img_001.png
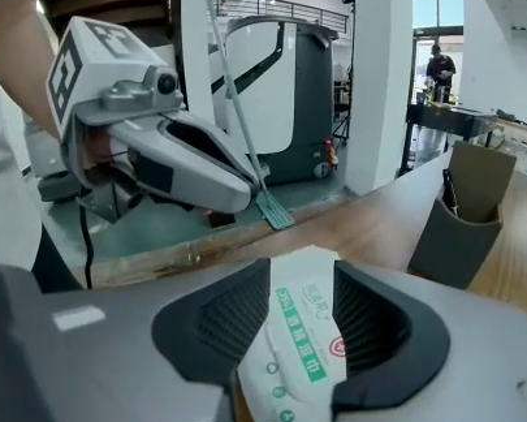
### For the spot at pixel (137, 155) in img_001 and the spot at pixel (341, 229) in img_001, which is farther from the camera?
The spot at pixel (341, 229) in img_001.

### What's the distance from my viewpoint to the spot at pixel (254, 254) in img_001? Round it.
About 0.3 meters.

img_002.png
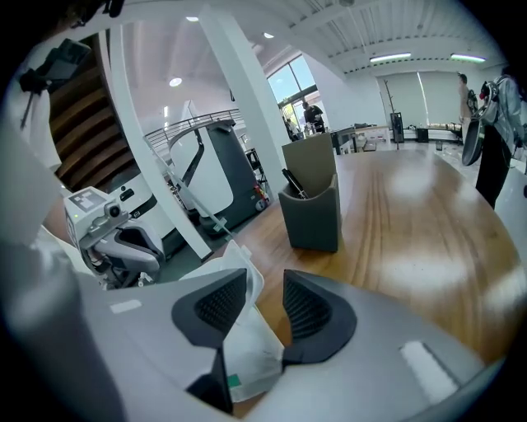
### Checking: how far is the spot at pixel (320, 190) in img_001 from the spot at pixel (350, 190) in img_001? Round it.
About 0.2 meters.

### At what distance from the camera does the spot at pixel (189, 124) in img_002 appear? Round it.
About 4.5 meters.

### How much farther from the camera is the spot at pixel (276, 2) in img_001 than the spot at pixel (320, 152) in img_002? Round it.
3.9 meters.

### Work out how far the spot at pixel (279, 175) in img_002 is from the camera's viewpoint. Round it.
About 1.0 meters.

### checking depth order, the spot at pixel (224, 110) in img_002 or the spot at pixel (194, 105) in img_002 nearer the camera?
The spot at pixel (194, 105) in img_002.

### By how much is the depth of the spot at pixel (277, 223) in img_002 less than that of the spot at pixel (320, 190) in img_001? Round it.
0.9 meters.

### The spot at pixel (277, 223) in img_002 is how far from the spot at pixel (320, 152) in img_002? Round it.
About 0.2 meters.

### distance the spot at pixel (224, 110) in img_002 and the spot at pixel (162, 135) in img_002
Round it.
About 3.5 meters.

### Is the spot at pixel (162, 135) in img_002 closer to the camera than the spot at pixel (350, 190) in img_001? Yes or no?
No.

